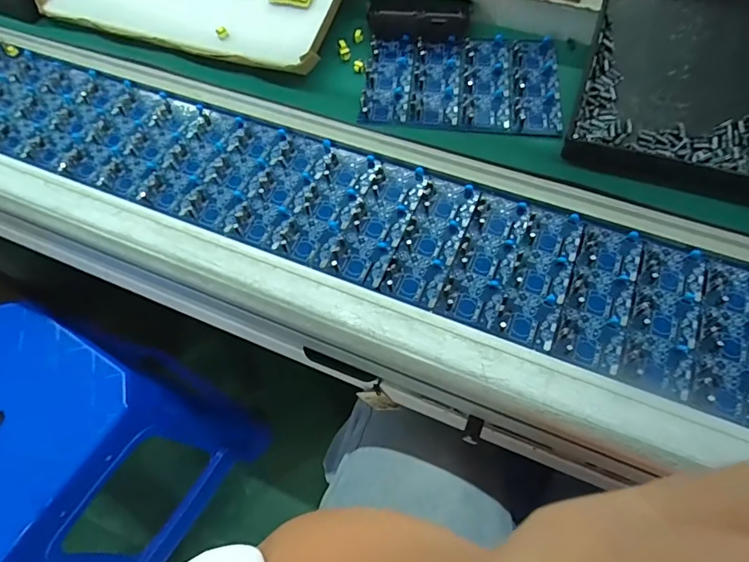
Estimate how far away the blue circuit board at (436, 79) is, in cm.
49.3
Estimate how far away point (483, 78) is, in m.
0.482
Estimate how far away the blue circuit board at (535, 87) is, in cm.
48.6
